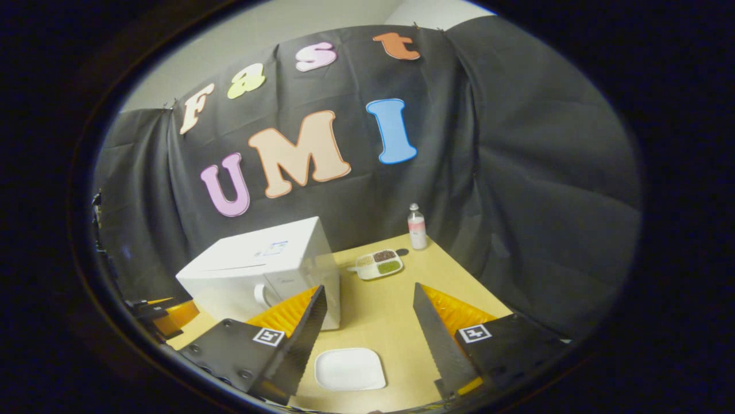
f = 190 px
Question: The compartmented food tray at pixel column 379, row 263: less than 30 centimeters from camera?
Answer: No

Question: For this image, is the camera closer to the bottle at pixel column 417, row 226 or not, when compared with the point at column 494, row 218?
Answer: Yes

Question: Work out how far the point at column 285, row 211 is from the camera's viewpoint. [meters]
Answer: About 0.708 meters

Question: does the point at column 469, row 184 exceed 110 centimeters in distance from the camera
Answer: No

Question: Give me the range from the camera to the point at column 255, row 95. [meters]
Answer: About 0.522 meters

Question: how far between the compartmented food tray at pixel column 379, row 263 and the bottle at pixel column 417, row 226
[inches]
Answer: About 7.7 inches

